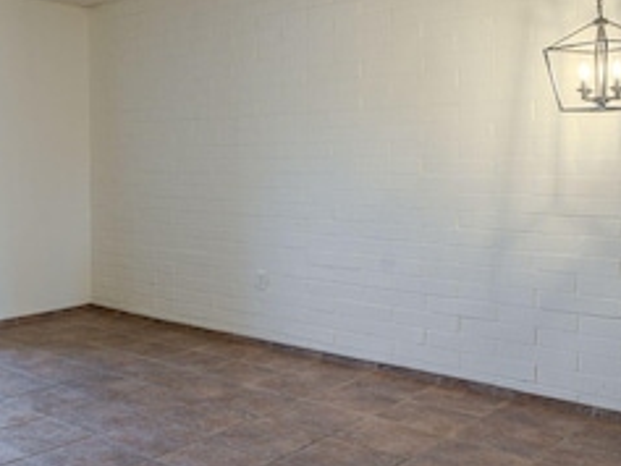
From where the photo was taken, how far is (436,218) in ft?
15.7

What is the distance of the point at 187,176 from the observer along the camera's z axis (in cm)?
578

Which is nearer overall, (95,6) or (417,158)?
(417,158)

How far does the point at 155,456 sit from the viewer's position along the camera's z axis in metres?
3.44

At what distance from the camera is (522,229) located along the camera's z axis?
14.9 ft

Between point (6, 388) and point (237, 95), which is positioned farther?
point (237, 95)

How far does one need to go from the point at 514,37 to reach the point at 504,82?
24 centimetres

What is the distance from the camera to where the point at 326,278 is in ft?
17.1

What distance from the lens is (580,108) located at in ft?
14.1

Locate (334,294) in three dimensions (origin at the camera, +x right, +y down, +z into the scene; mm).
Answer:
(108, 373, 5176)

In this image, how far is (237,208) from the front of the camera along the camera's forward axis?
18.2 ft

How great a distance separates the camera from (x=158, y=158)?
233 inches

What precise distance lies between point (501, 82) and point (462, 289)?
45.5 inches

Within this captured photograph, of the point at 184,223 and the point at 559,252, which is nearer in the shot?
the point at 559,252

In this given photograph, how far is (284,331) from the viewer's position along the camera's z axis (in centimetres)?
540

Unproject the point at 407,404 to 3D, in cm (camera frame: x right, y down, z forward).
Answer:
(45, 87, 441)

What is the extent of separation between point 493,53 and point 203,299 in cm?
260

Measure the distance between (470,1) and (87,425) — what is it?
10.0ft

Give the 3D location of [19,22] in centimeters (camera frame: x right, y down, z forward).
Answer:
(-223, -163, 564)

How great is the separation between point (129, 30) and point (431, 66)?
249 cm

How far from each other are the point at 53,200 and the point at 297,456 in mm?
3379
